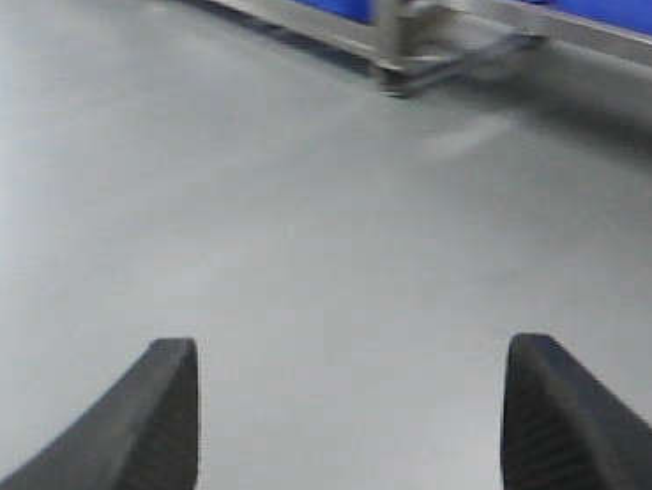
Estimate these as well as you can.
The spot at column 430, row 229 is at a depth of 6.3 ft.
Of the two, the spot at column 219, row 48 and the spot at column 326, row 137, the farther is the spot at column 219, row 48.
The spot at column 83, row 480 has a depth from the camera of 0.3 ft.
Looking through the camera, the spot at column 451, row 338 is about 5.4 ft away.
